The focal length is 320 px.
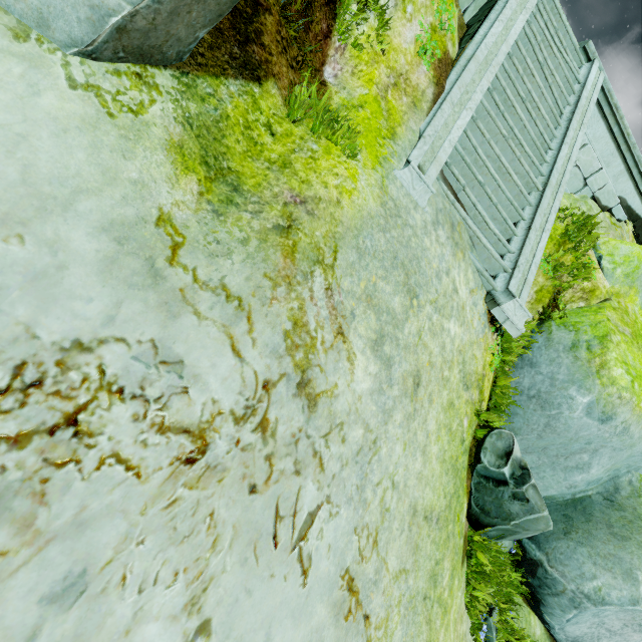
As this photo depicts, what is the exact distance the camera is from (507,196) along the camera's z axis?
5453 mm

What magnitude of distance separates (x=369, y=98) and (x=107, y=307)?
3.72 m

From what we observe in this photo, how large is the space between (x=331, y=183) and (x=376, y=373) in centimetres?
178

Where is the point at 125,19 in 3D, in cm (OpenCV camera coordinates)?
(-107, -165, 175)

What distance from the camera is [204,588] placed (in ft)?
6.22

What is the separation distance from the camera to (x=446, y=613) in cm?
370

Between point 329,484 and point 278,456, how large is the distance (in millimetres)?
513

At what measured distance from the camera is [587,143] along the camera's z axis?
27.1 ft

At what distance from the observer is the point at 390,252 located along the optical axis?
10.9 ft

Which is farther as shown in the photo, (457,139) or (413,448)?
(457,139)

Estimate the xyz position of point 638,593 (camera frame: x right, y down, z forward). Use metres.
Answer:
(5.29, 4.54, 5.35)

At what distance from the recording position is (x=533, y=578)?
6.31m

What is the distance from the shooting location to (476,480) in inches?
165

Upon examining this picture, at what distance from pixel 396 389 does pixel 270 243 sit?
1843 millimetres

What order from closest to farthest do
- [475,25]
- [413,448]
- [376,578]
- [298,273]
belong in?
1. [298,273]
2. [376,578]
3. [413,448]
4. [475,25]

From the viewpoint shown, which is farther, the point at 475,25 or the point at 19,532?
the point at 475,25

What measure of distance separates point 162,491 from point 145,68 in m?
2.64

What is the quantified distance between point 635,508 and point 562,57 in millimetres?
9262

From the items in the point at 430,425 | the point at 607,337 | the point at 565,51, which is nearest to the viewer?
the point at 430,425

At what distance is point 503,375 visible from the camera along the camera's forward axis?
5621mm

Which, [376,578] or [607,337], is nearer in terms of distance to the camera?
[376,578]

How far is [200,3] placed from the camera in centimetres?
184

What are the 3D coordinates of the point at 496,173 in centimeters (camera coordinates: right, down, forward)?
(301, -254, 552)
